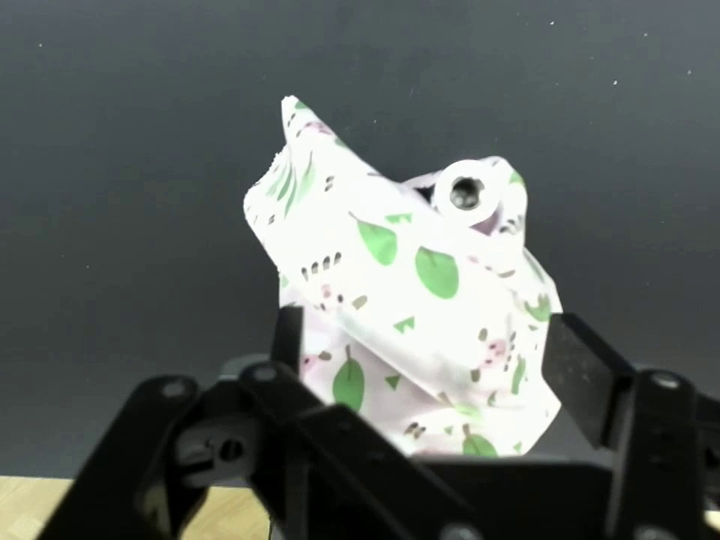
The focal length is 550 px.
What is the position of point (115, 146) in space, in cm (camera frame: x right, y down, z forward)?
(-16.0, -8.1, 35.1)

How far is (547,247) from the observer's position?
0.40 m

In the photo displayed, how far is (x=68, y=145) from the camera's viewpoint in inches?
13.75

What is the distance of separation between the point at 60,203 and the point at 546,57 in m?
0.33

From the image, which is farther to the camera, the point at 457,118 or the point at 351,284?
the point at 457,118

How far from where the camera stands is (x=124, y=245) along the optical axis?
0.38 m

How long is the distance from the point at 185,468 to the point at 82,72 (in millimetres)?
312

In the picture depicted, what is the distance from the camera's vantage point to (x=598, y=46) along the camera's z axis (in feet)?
1.14

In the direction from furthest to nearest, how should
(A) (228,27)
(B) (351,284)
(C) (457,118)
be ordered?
(C) (457,118) > (A) (228,27) > (B) (351,284)

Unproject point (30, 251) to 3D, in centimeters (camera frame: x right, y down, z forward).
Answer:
(-23.1, -1.3, 37.3)

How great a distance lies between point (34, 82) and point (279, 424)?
1.095 feet

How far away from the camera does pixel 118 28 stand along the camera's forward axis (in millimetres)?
327

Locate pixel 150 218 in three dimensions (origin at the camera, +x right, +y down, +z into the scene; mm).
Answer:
(-144, -35, 370)

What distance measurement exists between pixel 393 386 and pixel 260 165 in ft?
0.72

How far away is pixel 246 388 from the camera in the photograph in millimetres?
114

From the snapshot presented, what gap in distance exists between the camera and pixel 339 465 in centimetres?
8.5

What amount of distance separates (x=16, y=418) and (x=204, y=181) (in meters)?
0.25

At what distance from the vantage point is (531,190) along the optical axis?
379 mm

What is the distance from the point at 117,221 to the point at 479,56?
261 mm

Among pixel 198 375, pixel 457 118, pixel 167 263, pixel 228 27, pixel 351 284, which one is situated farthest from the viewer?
pixel 198 375

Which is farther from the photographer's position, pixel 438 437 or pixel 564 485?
pixel 438 437

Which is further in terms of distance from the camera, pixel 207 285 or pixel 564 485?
pixel 207 285

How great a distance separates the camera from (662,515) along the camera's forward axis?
7.6 cm
